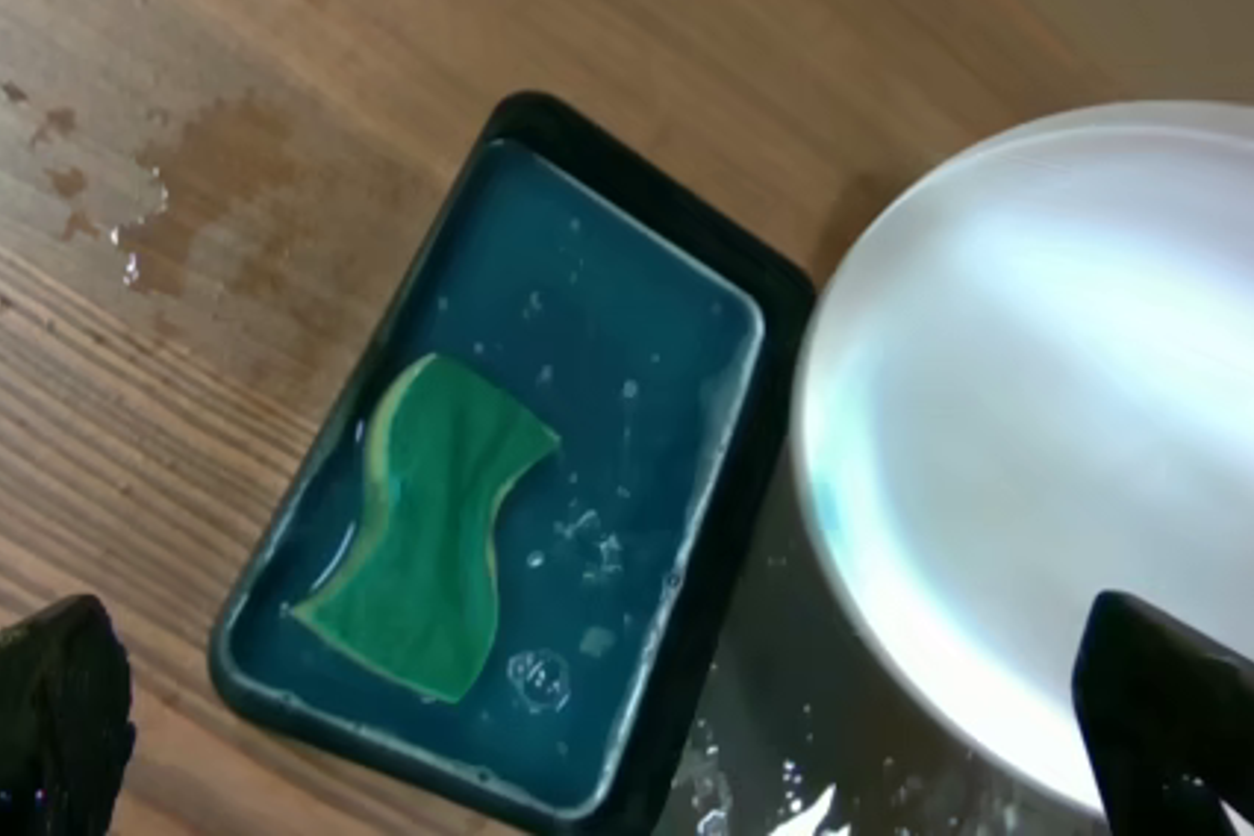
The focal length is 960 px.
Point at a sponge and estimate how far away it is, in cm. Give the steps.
Position in the image: (401, 610)
Edge pixels: (376, 668), (490, 387)
Apparent size = √((490 − 376)² + (668 − 387)²) = 303 px
Physical size ≈ 11.7 cm
Distance from the camera = focal length × physical size / apparent size = 960 × 11.7 / 303 = 37.1 cm
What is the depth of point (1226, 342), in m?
0.220
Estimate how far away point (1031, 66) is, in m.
0.646
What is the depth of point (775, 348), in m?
0.466
